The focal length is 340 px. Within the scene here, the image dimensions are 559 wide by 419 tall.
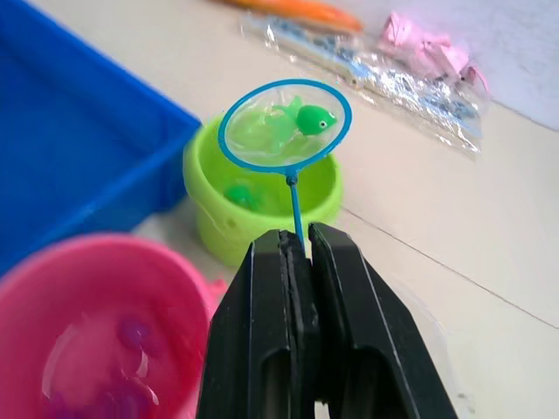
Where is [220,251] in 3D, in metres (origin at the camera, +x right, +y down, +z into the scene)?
(-0.043, 0.033, 0.249)

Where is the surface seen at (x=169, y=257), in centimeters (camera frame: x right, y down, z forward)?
(-5.7, 2.6, 17.4)

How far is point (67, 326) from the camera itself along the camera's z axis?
0.630 feet

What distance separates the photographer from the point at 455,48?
52.3cm

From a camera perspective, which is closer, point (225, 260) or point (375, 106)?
point (225, 260)

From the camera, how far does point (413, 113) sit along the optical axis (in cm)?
46.8

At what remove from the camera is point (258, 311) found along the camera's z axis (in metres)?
0.059

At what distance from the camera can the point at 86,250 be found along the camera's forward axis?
6.63 inches

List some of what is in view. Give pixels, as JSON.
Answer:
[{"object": "net", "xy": [286, 125]}]

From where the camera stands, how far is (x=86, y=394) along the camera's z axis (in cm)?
18.7

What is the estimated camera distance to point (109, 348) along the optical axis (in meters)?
0.200

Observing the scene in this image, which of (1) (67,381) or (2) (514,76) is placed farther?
(2) (514,76)

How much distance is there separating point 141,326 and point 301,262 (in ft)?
0.554

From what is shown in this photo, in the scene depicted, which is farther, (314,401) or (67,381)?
(67,381)

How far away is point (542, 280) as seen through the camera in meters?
0.340

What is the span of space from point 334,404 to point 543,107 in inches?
24.82

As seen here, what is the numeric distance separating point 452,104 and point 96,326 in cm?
51.8

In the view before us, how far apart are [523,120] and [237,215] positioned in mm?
548
